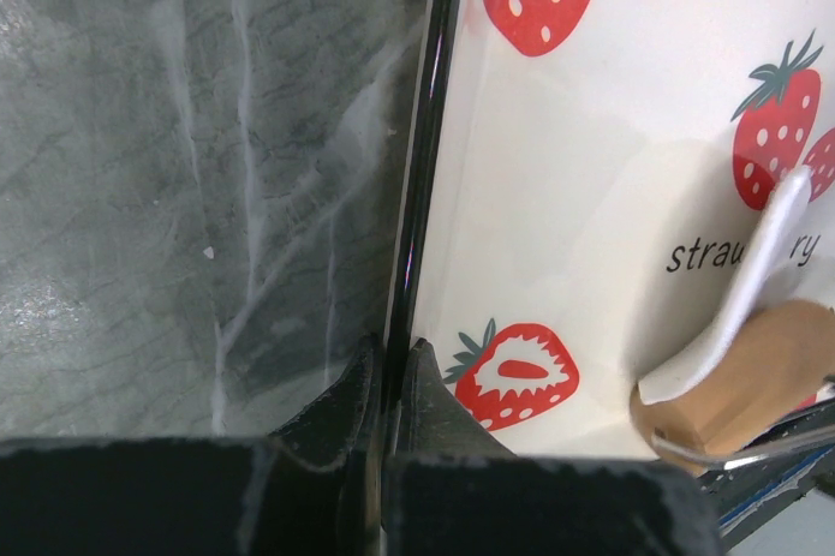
On which side should I place a label so it stays clear of the plate at x=588, y=180, right or left?
=> left
If you guide a person sharing the camera's view toward the plate at x=588, y=180 by clock directions, with 12 straight ahead, is it closer to 3 o'clock or 9 o'clock?
=> 3 o'clock
Scanning the gripper left-to-right across the camera view, does it line up with the roller at x=756, y=378 after or before crossing where it is now?
=> after
